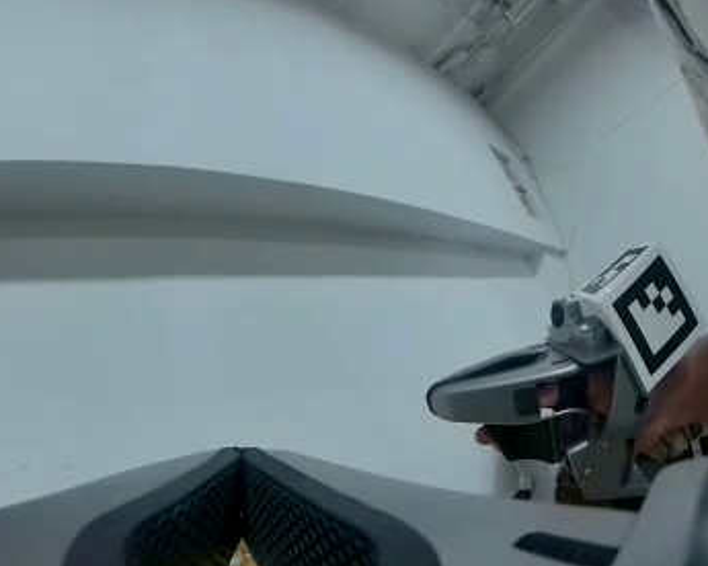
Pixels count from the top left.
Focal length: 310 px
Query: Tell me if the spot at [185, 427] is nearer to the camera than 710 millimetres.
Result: yes
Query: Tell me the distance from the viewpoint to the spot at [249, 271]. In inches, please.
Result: 26.7
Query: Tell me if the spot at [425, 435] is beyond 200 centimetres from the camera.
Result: no
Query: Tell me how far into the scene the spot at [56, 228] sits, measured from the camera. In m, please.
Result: 0.411
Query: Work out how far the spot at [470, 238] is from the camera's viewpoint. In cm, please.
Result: 142.2
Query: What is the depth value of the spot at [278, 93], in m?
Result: 0.779
